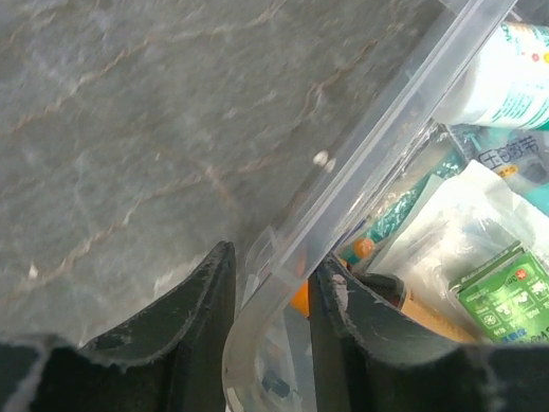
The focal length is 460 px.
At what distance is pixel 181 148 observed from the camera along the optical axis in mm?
231

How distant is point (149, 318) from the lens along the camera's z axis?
3.36 inches

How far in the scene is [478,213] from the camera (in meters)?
0.184

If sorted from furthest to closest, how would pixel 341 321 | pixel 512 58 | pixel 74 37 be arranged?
pixel 74 37
pixel 512 58
pixel 341 321

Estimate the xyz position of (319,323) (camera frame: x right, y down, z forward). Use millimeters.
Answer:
(10, 25, 98)

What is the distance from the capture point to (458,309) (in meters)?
0.186

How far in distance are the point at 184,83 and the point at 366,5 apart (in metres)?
0.100

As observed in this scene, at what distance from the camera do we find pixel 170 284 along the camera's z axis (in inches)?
9.30

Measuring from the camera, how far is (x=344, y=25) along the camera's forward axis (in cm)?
22.9

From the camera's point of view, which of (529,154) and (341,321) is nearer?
(341,321)

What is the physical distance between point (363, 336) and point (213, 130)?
6.84 inches

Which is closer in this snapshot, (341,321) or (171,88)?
(341,321)

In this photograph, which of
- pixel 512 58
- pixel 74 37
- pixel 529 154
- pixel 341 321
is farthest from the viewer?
pixel 74 37

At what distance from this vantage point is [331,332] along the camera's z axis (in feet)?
0.265

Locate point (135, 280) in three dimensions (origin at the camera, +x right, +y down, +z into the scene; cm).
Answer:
(-7.1, 3.8, 23.5)

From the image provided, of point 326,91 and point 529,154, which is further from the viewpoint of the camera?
point 326,91

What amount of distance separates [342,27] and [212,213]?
0.116 m

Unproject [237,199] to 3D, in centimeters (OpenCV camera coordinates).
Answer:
(-1.9, -0.3, 23.4)

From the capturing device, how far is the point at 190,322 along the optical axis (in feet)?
0.269

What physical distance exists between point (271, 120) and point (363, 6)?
0.244ft

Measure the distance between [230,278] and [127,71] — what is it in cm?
15.5

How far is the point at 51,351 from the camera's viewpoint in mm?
34

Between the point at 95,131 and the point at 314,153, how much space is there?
11.1 centimetres
